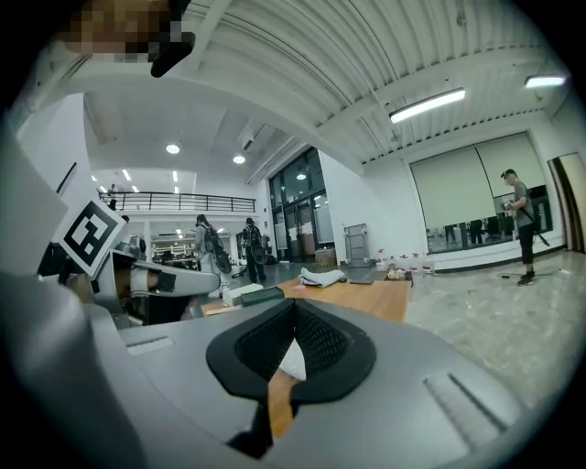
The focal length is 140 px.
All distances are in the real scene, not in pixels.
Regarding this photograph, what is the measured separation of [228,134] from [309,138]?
4.596m

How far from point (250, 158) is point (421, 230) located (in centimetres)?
704.4

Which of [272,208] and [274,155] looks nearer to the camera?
[274,155]

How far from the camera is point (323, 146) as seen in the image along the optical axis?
2037mm

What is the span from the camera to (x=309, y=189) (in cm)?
512.3

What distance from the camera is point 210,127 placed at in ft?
12.869

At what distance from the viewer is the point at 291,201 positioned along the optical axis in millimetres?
5639

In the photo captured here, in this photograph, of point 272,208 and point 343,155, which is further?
point 272,208

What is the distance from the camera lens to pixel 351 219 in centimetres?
355.4

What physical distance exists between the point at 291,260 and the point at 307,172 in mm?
3648

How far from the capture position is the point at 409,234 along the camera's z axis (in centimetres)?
252.1

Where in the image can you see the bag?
[293,362]

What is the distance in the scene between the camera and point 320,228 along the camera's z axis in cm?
472.6

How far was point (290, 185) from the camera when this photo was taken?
592.5 cm

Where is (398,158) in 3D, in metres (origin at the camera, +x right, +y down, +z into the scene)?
(2.413, -1.682, 2.570)

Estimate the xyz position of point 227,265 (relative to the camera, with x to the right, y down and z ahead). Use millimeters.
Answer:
(-1208, 612, 2278)

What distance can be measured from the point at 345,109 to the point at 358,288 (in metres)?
2.196

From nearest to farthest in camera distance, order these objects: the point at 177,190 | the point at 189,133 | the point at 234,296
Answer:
the point at 234,296, the point at 189,133, the point at 177,190
